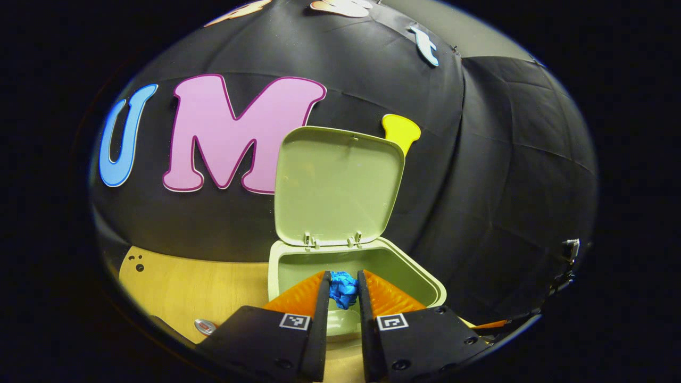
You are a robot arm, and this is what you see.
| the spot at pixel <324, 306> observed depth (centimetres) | 7.9 |
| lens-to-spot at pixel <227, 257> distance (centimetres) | 41.1 |
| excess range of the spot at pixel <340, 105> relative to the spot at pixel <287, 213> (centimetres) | 12.8 |
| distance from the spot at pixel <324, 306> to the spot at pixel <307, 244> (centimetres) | 14.6 |
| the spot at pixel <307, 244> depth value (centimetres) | 22.0 |
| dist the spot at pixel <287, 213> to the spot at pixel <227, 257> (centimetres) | 39.9 |
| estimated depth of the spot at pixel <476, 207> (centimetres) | 43.0 |
